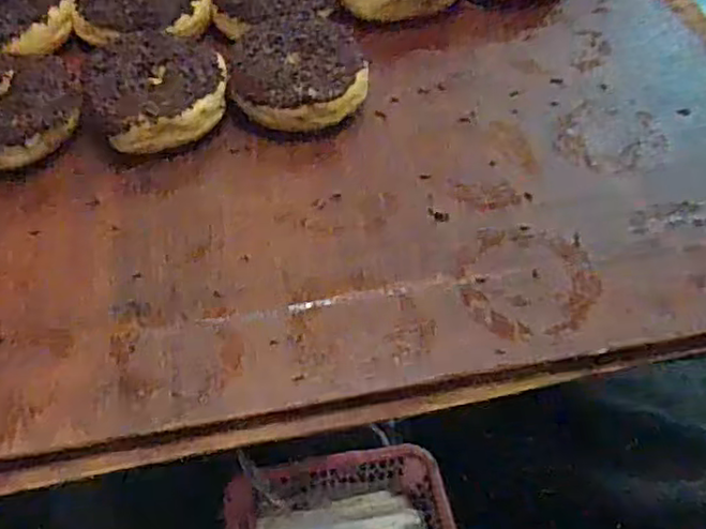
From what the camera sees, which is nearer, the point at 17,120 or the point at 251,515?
the point at 17,120

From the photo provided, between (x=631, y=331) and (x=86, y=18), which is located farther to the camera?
(x=86, y=18)

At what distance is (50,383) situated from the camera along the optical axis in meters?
0.342

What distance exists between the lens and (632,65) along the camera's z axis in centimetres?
51.2

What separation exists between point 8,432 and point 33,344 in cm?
4.6

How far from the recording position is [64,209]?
399 mm

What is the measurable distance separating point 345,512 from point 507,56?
0.423 meters

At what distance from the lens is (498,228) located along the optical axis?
414mm

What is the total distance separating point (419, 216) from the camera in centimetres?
41.5

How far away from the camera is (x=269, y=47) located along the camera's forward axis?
1.473 ft

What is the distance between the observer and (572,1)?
0.540 metres

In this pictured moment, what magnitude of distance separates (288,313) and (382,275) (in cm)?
5.5

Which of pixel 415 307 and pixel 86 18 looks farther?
pixel 86 18

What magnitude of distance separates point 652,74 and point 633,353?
22.4 cm

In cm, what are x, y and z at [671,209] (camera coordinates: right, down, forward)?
(17.9, -3.3, 42.7)

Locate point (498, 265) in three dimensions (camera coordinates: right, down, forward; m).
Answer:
(0.078, 0.000, 0.399)

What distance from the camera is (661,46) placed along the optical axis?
0.523 m

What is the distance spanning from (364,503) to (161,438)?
0.385 m

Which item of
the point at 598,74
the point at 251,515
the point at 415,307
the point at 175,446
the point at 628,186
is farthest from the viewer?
the point at 251,515

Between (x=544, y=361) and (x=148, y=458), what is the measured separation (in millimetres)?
200

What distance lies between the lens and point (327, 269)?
38.7 centimetres

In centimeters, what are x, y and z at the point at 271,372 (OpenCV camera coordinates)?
(-4.1, 5.3, 35.5)

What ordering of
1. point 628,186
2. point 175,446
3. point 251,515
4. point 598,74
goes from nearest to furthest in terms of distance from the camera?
point 175,446, point 628,186, point 598,74, point 251,515
